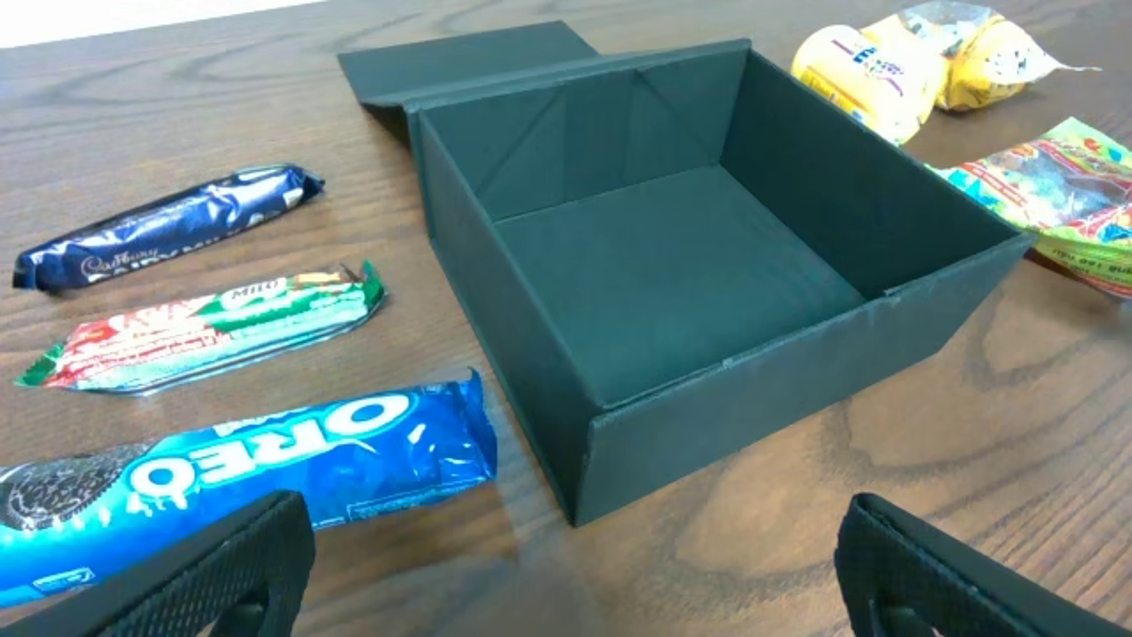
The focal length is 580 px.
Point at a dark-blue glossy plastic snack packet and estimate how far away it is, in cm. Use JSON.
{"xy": [195, 218], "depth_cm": 29.3}
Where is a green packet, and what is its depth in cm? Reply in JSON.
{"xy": [135, 353], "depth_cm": 23.3}
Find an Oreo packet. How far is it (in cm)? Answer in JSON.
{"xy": [379, 452], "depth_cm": 19.7}
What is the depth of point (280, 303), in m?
0.253
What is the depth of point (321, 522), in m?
0.195
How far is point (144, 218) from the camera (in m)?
0.281
